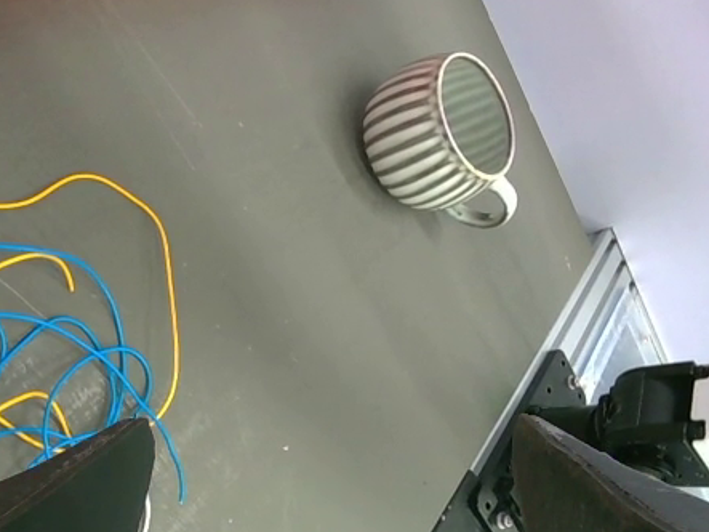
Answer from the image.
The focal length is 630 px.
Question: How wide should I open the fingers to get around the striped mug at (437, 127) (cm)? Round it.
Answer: 11 cm

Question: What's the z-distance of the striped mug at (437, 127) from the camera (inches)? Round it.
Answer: 15 in

